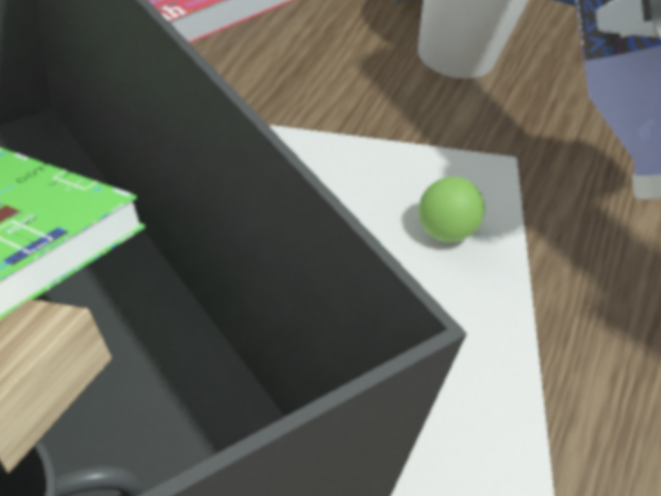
Input: How much distance separates the camera from the surface at (471, 248), in inches? Round it.
Output: Estimated at 23 in.
Input: how far apart the ball near (451, 209) and the bottle near (638, 66)
Answer in inches. Round it.
Output: Just about 5 in.
Input: What's the depth of the bottle near (638, 66) in this frame, in inches? Round it.
Output: Approximately 19 in.
